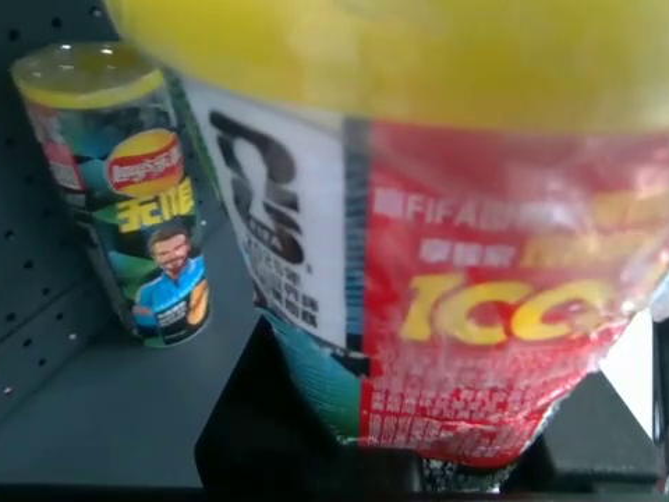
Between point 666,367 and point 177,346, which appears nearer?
point 177,346

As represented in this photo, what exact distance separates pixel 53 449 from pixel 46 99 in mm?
207

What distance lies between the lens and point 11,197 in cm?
26.1

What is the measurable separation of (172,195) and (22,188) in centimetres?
7.9

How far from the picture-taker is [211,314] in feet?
1.240

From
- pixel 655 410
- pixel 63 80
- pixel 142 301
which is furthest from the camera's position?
pixel 655 410

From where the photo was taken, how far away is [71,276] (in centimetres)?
31.2

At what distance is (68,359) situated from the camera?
33.2 cm

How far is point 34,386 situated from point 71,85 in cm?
20.5

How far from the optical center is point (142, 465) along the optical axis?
28.6 centimetres

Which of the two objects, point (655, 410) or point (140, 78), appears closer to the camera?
point (140, 78)

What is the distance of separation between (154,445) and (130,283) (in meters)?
0.102

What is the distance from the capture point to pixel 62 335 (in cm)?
32.1

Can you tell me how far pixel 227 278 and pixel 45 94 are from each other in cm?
21.9

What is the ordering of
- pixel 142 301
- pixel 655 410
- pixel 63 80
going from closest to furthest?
pixel 63 80, pixel 142 301, pixel 655 410

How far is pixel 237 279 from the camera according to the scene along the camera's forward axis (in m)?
0.408

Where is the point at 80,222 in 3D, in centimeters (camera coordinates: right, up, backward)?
(-14.0, 1.6, -26.4)

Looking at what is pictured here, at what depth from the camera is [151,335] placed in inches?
12.84

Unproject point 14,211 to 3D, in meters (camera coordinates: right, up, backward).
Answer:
(-0.175, 0.022, -0.265)

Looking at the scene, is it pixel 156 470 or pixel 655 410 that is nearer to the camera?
pixel 156 470

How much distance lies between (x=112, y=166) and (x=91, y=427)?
0.171 m

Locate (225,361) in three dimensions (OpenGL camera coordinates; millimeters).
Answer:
(-80, -81, -345)

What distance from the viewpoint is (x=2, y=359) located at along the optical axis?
0.287 m
